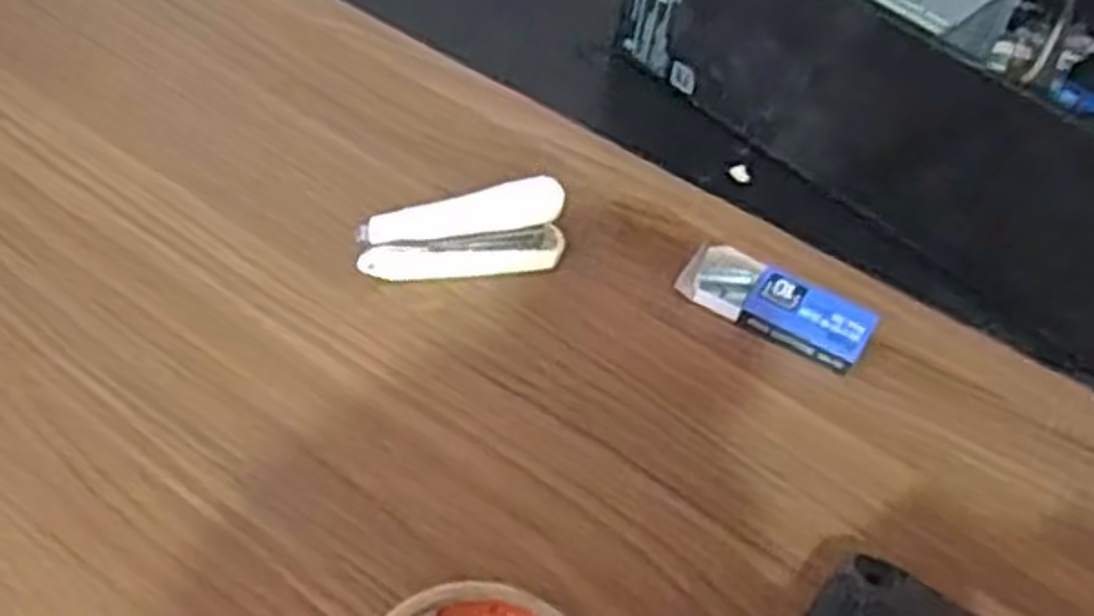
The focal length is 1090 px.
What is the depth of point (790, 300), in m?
0.473
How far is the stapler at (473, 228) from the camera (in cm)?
48.4
